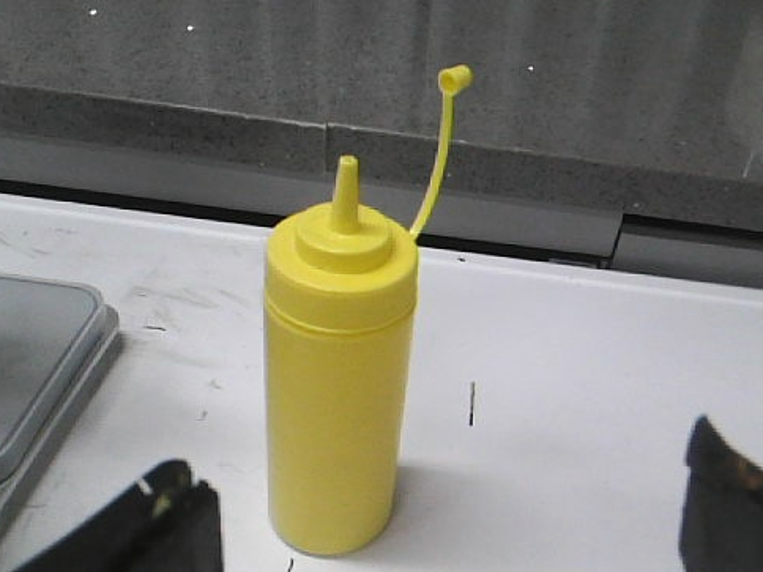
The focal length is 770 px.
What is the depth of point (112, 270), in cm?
54.1
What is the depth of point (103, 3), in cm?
69.1
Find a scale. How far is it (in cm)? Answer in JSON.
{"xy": [22, 345], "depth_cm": 42.5}
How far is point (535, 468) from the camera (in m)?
0.44
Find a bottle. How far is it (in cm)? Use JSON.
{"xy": [342, 260], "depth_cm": 28.8}
